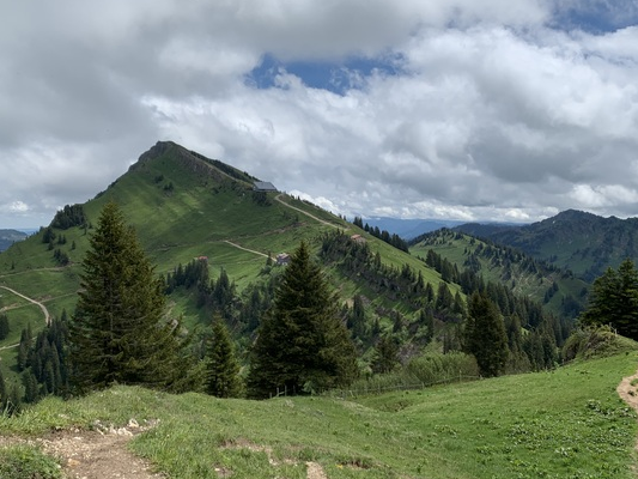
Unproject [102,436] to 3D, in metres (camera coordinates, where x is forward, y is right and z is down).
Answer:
(14.01, -6.93, 6.31)

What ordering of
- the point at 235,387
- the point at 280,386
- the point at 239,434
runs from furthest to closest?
the point at 235,387 → the point at 280,386 → the point at 239,434

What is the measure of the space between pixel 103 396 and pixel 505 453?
2094 cm

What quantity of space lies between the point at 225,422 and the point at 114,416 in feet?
22.0

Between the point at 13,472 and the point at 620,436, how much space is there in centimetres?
2688

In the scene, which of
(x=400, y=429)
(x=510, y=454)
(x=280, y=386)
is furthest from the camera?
(x=280, y=386)

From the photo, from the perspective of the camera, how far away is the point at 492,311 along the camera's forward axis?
77.5 metres

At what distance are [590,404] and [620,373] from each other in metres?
10.5

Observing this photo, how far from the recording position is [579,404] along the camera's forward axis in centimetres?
2832

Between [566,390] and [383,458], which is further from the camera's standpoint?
[566,390]

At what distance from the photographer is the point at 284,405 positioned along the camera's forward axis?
32040mm

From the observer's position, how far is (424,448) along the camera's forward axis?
24680 mm

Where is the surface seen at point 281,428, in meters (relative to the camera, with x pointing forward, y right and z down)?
(23.60, -2.02, 10.32)

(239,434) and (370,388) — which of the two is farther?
(370,388)

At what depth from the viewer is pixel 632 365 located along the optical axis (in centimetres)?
3745

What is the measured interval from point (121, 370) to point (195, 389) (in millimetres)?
17419

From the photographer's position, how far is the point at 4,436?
11779mm

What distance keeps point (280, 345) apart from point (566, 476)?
3342 centimetres

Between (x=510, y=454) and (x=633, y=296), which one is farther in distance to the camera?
(x=633, y=296)

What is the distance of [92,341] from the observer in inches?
1353

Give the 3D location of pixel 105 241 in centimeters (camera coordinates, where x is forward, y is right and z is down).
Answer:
(3513, -1708, 18)

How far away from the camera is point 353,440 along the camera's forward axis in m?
24.3

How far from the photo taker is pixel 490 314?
7697cm
